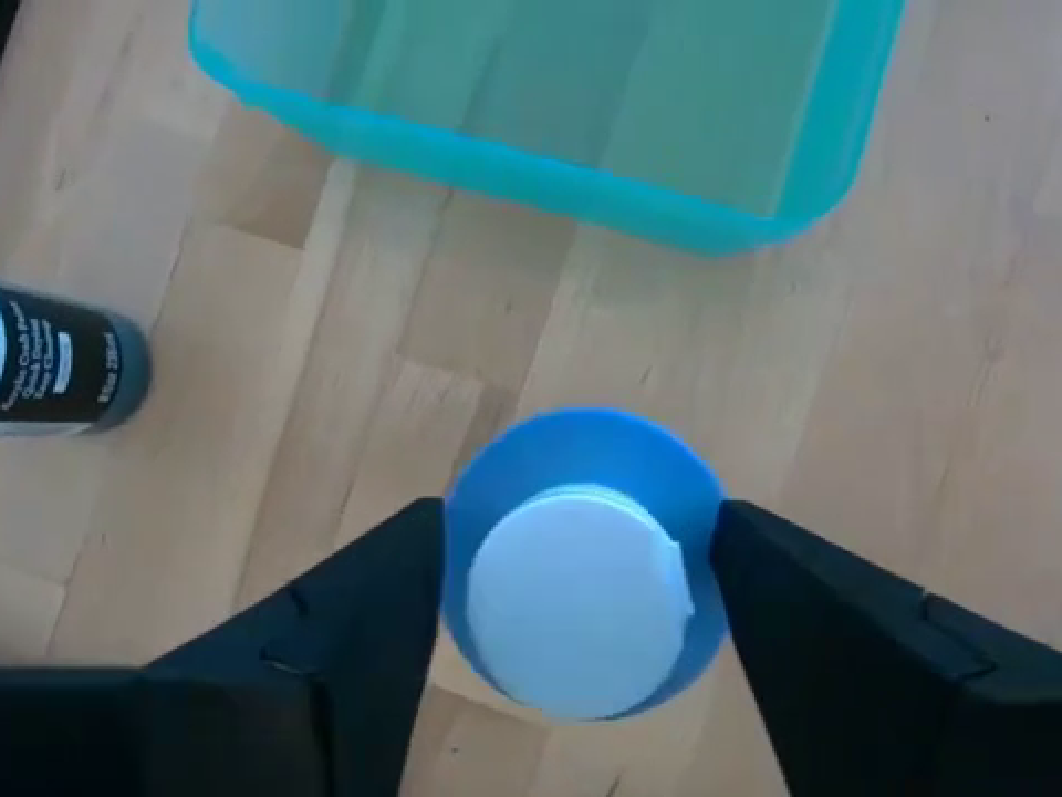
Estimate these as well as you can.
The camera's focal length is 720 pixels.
Before I pick it up, is the white cap wider than 12 millimeters? Answer yes or no. yes
